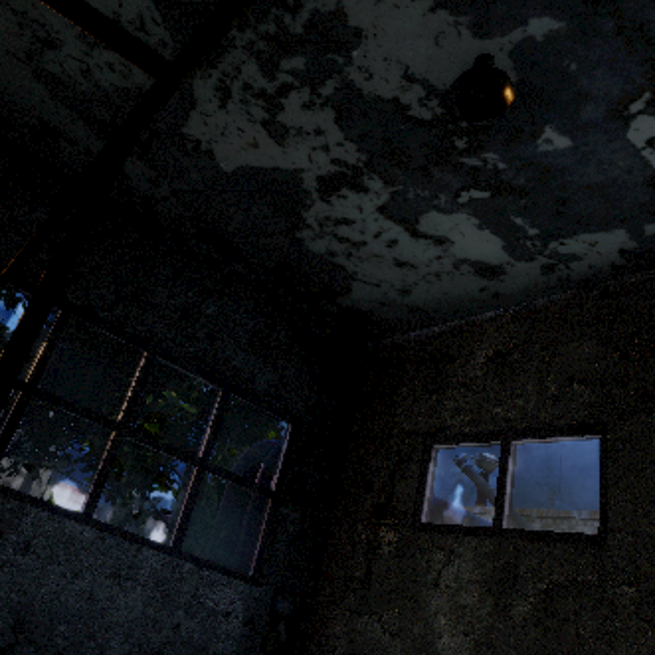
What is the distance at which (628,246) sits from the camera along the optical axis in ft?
24.7

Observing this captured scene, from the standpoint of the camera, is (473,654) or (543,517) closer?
(473,654)

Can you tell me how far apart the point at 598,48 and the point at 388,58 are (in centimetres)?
174

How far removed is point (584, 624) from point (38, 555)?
590 cm

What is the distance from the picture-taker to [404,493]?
9307mm

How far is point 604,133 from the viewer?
6.10m

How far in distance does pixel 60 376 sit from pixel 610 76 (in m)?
13.5

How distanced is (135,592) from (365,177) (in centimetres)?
587

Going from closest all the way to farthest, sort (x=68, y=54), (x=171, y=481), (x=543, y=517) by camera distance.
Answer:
1. (x=68, y=54)
2. (x=171, y=481)
3. (x=543, y=517)

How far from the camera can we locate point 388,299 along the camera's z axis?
9.92 m

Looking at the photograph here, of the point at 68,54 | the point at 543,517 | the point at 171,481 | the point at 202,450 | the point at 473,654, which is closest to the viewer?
the point at 68,54

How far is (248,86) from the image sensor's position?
644 centimetres

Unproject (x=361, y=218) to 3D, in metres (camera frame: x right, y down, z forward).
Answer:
(0.39, -1.44, 8.16)

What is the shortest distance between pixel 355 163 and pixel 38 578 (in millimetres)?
6080

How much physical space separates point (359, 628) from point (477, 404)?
3.34m

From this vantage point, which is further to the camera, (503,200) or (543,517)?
(543,517)

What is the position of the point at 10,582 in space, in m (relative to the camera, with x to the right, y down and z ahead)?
(-3.65, 2.89, 7.22)

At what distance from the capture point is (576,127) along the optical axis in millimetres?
6094

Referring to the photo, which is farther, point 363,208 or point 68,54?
point 363,208

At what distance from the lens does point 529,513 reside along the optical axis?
3572cm

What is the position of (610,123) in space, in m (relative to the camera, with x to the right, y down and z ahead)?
(2.56, -1.91, 5.97)

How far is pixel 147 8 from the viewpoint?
5766 millimetres

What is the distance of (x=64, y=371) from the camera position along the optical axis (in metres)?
13.7
